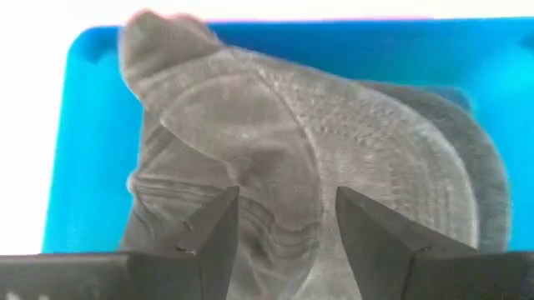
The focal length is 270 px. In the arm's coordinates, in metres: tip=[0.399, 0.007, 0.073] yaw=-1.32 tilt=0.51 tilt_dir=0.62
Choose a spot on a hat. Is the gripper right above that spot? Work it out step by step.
Hat: at (264, 125)
Spot straight below the gripper: (294, 195)
Gap right in the image ≈ -0.014 m
Gap up in the image ≈ 0.033 m
Image right, in the arm's axes = (cos(yaw), sin(yaw)) = (cos(-1.32), sin(-1.32)) = (0.248, -0.969)
Image up, in the arm's axes = (-sin(yaw), cos(yaw)) = (0.969, 0.248)
Move = gap right * image right + gap up * image up = -0.014 * (0.248, -0.969) + 0.033 * (0.969, 0.248) = (0.029, 0.022) m
Goal = tip + move = (0.399, 0.007) + (0.029, 0.022) = (0.428, 0.029) m
Distance to move = sqrt(0.029^2 + 0.022^2) = 0.036 m
Lined up (within 0.02 m)? 0.036 >= 0.02, so no
